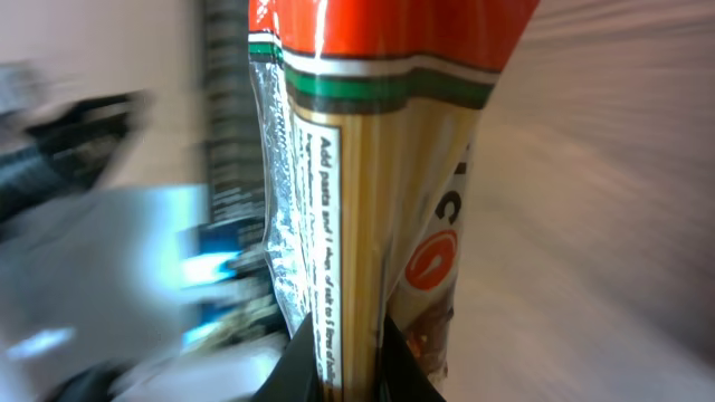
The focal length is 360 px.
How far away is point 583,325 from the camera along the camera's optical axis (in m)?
0.249

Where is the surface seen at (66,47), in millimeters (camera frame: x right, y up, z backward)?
(-653, 345, -814)

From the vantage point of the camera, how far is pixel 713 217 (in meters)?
0.184

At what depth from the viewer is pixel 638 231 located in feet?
0.709

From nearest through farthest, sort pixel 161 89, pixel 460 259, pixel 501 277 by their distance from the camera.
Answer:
1. pixel 501 277
2. pixel 460 259
3. pixel 161 89

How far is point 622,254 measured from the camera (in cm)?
22.4

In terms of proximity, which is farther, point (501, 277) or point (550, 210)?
point (501, 277)

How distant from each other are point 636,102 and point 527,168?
0.087 meters

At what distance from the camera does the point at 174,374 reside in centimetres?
45.4

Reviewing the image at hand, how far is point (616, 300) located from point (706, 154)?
0.324 ft

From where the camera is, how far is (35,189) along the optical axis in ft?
1.172

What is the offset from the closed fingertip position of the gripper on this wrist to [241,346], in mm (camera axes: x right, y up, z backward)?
(-153, -167, -398)

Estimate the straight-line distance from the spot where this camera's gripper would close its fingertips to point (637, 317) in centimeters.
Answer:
21.4

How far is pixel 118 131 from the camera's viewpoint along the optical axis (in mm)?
388

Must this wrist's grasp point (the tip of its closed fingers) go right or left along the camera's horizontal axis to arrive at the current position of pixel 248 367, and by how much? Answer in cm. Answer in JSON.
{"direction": "left", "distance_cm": 14.0}

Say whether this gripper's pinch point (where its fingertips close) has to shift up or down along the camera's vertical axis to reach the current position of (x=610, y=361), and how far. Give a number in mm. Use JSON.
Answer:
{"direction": "down", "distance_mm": 70}

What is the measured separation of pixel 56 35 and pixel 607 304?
1.100 metres

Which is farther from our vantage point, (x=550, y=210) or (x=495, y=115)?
(x=495, y=115)

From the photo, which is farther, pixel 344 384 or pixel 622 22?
pixel 622 22

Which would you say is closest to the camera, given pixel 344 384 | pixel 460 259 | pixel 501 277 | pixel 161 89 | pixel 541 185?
pixel 344 384

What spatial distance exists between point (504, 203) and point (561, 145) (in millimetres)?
70

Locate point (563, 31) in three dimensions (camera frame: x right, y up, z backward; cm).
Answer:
(15.1, 12.1, -25.9)

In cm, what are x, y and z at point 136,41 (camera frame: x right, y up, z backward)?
(-50.0, 36.3, -82.6)

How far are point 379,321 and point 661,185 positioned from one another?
0.732 ft

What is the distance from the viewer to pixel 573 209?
255mm

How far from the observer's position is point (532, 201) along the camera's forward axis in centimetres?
28.8

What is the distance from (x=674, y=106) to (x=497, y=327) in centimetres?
21.5
